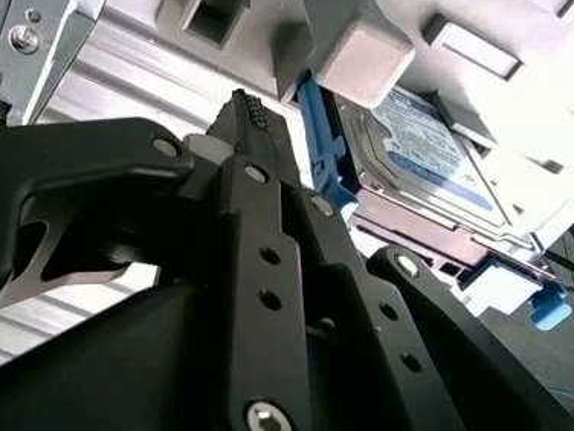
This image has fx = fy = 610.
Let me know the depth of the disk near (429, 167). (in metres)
0.286 m.
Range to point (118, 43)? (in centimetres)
35.1 cm.
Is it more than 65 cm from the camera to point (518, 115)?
No.
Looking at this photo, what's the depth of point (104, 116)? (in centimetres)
38.0 cm.
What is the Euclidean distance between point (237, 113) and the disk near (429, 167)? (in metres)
0.159 m.
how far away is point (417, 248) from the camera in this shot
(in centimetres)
25.9 cm.
